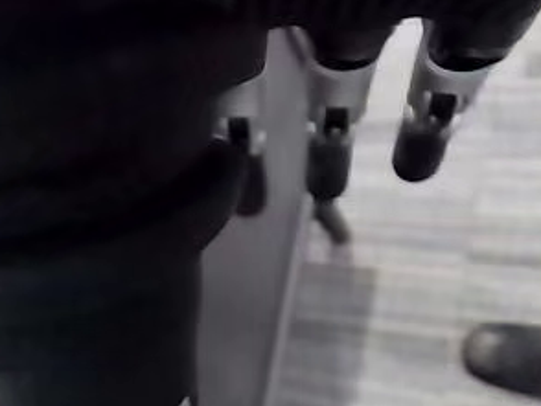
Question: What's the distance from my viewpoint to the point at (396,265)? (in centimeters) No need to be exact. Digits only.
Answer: 63

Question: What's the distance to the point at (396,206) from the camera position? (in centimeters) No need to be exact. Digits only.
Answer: 65

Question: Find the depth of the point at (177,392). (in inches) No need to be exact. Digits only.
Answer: 3

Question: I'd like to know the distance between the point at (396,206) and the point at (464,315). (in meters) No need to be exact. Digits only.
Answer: 0.15

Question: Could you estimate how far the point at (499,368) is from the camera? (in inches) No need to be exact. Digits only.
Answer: 21

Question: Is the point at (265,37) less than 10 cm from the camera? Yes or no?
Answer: Yes

